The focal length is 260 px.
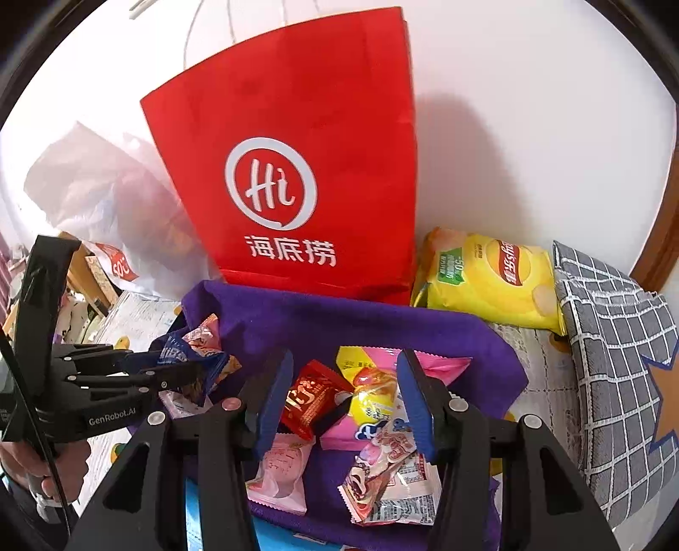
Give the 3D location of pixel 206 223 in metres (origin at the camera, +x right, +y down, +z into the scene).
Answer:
(-0.144, -0.068, 0.240)

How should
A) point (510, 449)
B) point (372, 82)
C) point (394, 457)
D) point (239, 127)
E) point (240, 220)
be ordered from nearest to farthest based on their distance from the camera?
point (510, 449) < point (372, 82) < point (394, 457) < point (239, 127) < point (240, 220)

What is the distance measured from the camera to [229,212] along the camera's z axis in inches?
8.70

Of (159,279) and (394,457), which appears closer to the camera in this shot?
(394,457)

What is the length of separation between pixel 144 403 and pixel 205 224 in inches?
7.56

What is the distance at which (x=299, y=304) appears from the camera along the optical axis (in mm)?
272

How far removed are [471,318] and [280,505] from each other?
22.4cm

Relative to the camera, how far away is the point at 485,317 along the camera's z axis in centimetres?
23.8

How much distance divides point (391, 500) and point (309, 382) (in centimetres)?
12.0

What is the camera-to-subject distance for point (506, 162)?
0.236 metres

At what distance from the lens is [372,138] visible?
140mm

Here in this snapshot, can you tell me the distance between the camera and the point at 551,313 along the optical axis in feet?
0.715

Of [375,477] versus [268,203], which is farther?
[268,203]

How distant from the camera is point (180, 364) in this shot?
0.170m

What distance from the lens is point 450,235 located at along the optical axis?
280 millimetres

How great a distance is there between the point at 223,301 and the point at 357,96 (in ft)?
0.896

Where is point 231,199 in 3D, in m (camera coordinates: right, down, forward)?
(-0.101, -0.079, 0.209)

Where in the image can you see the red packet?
(312, 396)
